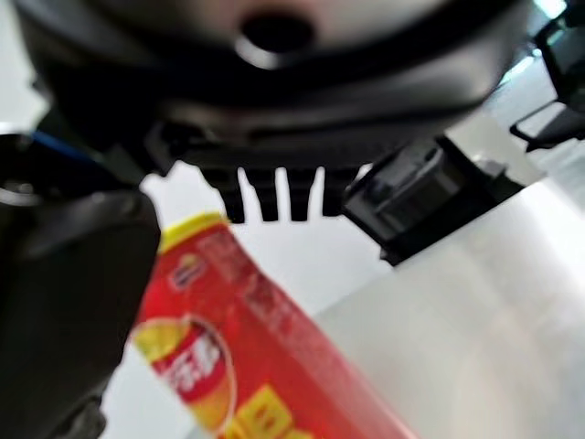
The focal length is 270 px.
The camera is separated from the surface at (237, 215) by 148 millimeters.
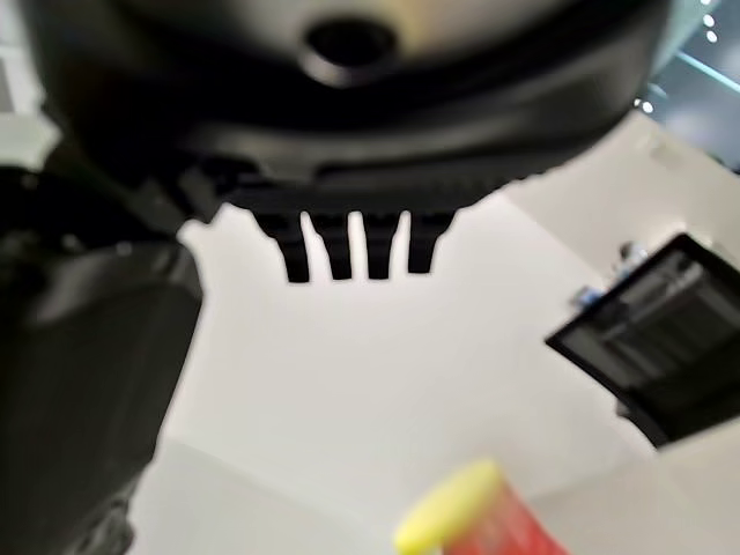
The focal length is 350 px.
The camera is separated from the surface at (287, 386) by 704 millimeters.
